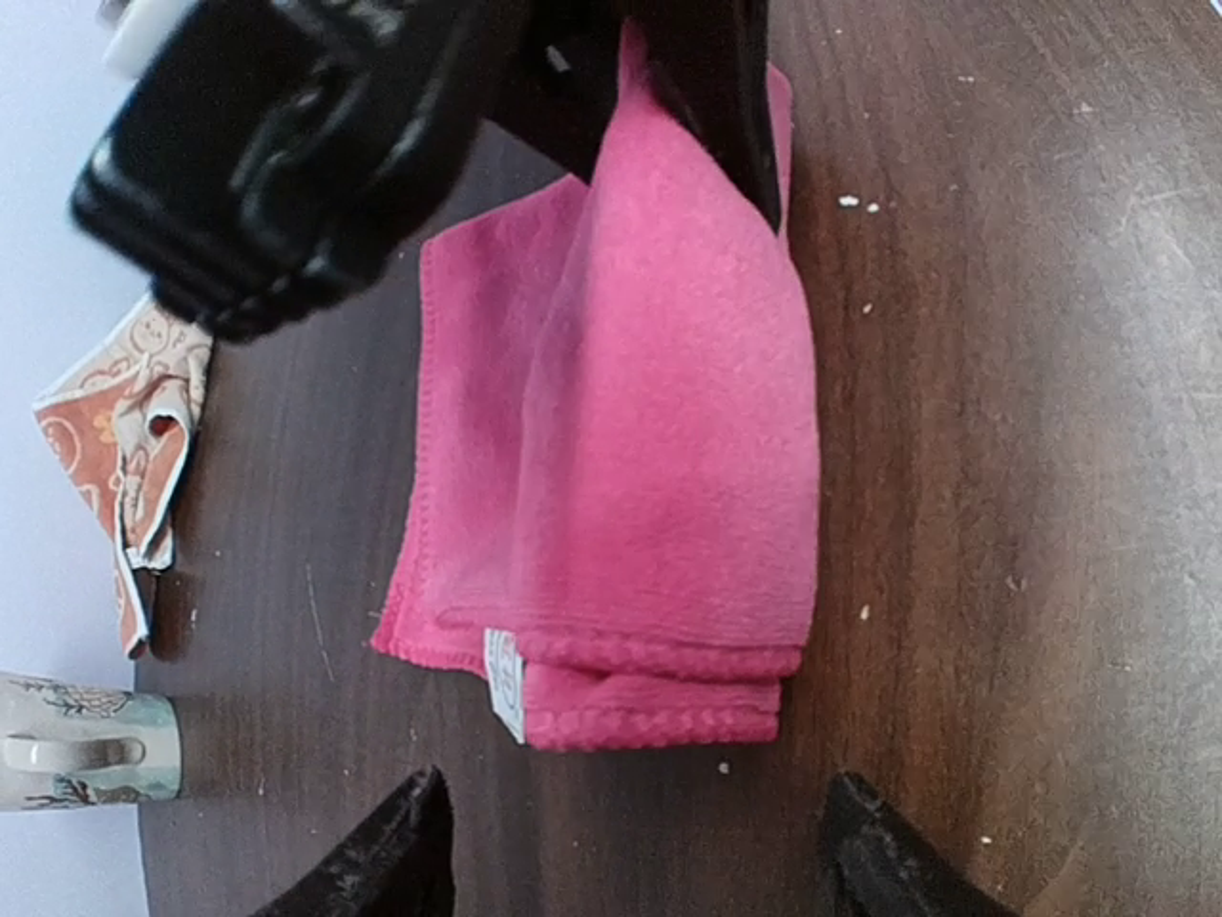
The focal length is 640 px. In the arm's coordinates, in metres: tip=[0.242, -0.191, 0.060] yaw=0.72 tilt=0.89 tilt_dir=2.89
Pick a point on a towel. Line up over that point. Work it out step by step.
Towel: pixel (631, 440)
Spot straight below the gripper: (764, 763)
Offset right in the image ≈ 0.009 m (measured parallel to the ground, though from here the point appears left of the landing spot)
Offset up in the image ≈ 0.056 m
Image right, in the arm's axes = (cos(yaw), sin(yaw)) = (cos(0.72), sin(0.72)) = (0.752, 0.659)
Image up, in the arm's axes = (-sin(yaw), cos(yaw)) = (-0.659, 0.752)
Move = offset right × image right + offset up × image up = 0.009 × (0.752, 0.659) + 0.056 × (-0.659, 0.752) = (-0.030, 0.048) m
Goal = tip + move = (0.242, -0.191) + (-0.030, 0.048) = (0.212, -0.143) m
Length of the move = √((-0.030)² + 0.048²) = 0.057 m
Lined up before the move (within 0.02 m)? 0.057 ≥ 0.02, so no
